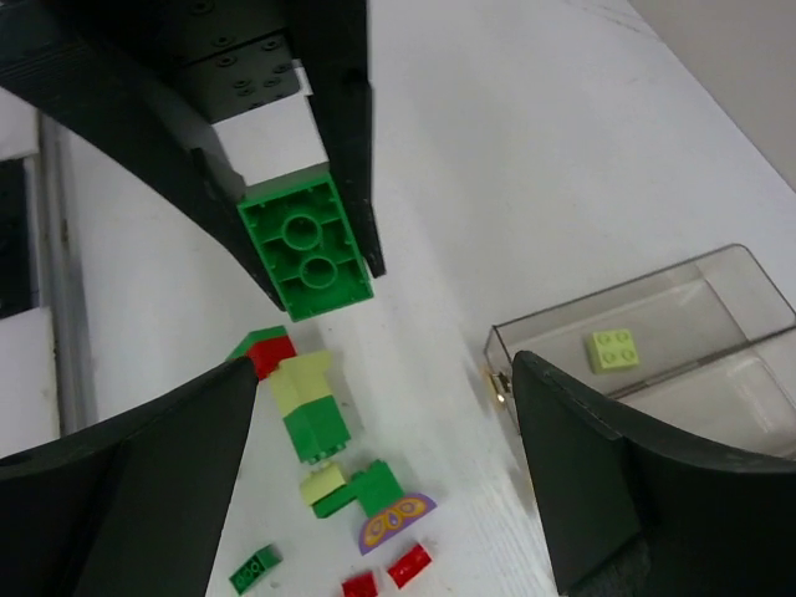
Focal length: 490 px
[request] Report the 3D vector pointing from the gripper's fingertips to the loose legos. Axes: x right, y down, z forward. Units: centimetres.
[reply] (-6.7, 6.5, 22.5)
